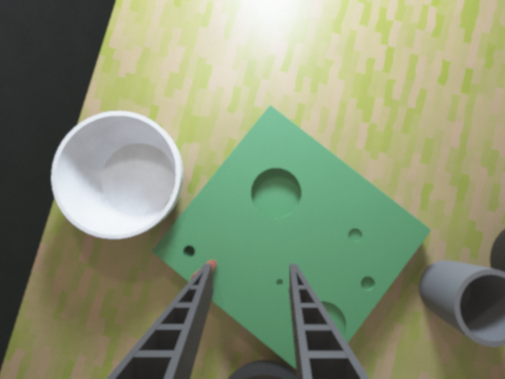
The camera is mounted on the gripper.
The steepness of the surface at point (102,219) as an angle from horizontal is 70 deg.
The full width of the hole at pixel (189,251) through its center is 1.2 centimetres.
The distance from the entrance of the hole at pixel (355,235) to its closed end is 0.3 centimetres.
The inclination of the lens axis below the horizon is 85 deg.
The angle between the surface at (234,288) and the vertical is 90 deg.
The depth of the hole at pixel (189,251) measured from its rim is 1.8 centimetres.
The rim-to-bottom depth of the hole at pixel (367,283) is 0.5 centimetres.
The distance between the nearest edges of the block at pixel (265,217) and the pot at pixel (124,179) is 1.0 centimetres.
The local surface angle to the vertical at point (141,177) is 90 deg.
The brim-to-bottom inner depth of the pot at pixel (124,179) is 5.0 centimetres.
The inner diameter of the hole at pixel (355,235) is 1.4 centimetres.
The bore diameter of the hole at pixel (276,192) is 5.3 centimetres.
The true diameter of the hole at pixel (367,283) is 1.5 centimetres.
